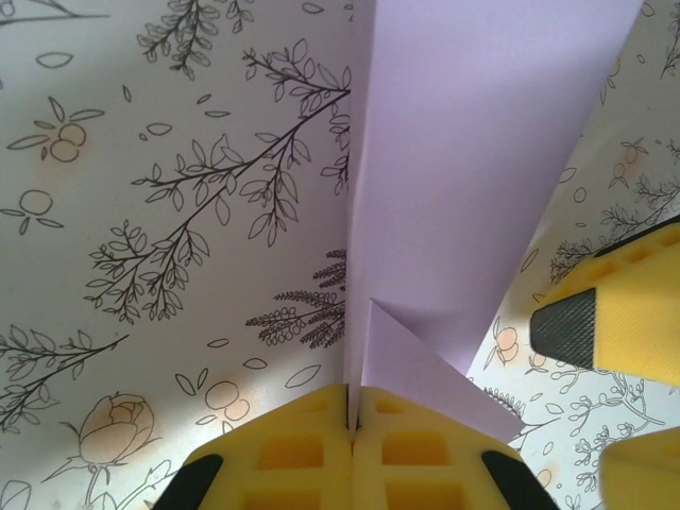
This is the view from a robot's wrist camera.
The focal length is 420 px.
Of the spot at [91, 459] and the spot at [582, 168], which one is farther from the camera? spot at [582, 168]
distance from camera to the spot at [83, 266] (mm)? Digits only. 95
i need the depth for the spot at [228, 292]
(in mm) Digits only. 109
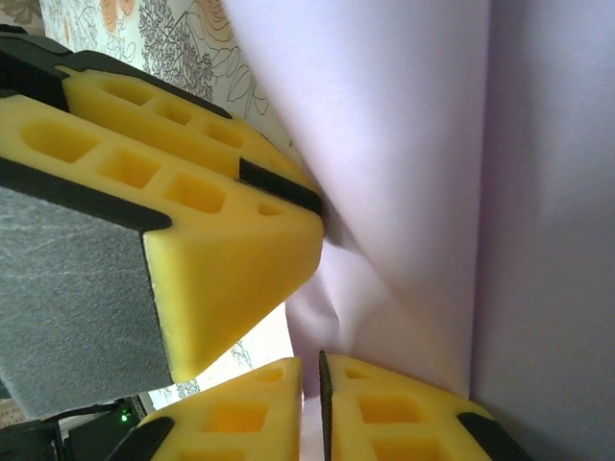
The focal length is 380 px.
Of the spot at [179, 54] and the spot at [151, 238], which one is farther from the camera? spot at [179, 54]
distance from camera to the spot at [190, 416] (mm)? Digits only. 63
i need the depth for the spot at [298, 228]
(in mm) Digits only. 75
